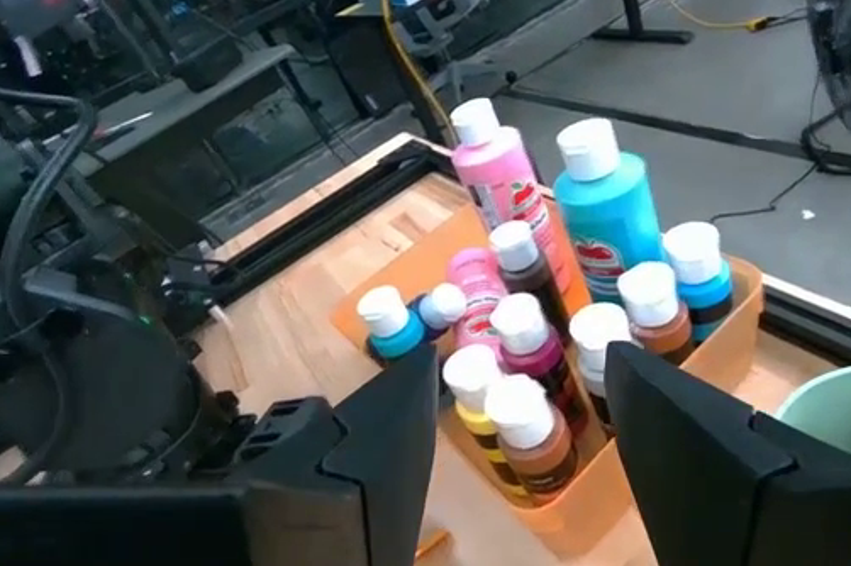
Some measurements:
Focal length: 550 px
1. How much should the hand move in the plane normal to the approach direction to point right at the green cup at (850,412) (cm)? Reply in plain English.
To center the green cup at (850,412) on the tool axis, the gripper moves 12.4 centimetres right and 6.3 centimetres down.
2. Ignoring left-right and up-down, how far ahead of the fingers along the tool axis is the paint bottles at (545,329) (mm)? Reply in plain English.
Depth-wise, along the approach, the paint bottles at (545,329) lies in front of the fingers by 168 millimetres.
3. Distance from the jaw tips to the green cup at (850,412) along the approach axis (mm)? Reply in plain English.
The approach depth from the fingertips to the green cup at (850,412) is about 70 millimetres.
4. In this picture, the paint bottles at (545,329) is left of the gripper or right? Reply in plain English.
To line up with the paint bottles at (545,329), the gripper must shift right.
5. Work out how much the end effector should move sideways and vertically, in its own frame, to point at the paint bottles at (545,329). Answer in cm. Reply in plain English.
In the gripper's own frame, pointing the fingers straight at the paint bottles at (545,329) calls for a shift of 2.5 centimetres right and 8.0 centimetres down.
